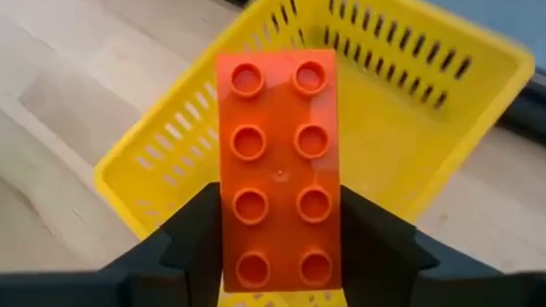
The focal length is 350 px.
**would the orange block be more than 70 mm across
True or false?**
false

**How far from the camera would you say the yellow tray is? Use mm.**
160

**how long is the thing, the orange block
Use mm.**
60

